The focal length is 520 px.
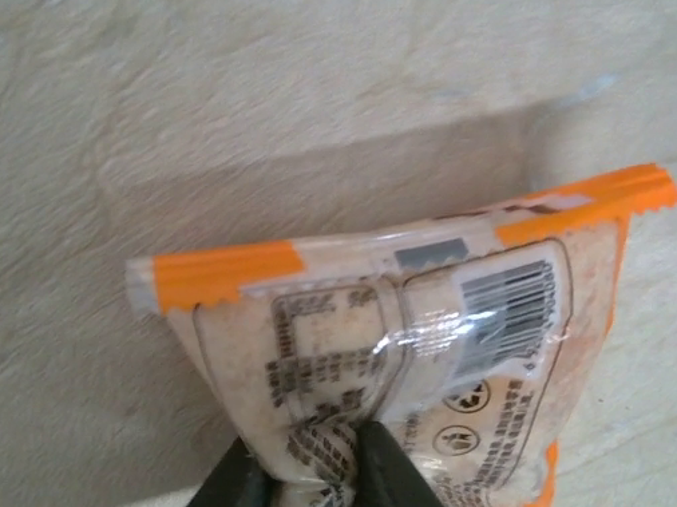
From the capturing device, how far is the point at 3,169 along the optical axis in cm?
6.8

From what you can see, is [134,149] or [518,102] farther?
[518,102]

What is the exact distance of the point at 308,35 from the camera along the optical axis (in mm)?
77

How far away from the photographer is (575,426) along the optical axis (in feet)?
0.42

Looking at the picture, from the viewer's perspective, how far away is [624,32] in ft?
0.32

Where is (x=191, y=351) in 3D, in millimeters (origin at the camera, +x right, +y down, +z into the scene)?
(-20, 13, 70)

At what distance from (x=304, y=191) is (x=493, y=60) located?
0.04 metres

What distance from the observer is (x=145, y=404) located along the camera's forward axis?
86 mm

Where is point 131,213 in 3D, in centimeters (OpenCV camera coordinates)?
(-3.1, -0.6, 7.6)

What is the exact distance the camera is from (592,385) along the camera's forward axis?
0.12m

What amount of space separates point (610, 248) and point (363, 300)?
0.132 ft

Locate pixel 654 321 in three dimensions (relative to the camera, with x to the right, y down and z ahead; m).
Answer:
(0.074, 0.016, 0.126)

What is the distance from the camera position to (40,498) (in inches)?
3.35

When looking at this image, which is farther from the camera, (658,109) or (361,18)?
(658,109)

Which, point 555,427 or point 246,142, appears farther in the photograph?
point 555,427

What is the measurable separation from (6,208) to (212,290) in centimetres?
3.2

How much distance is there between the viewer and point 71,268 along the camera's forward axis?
0.07 metres

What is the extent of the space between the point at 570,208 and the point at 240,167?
0.05m

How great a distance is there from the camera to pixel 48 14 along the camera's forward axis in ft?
0.21

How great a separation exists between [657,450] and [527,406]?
79 millimetres

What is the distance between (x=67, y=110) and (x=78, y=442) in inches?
2.13
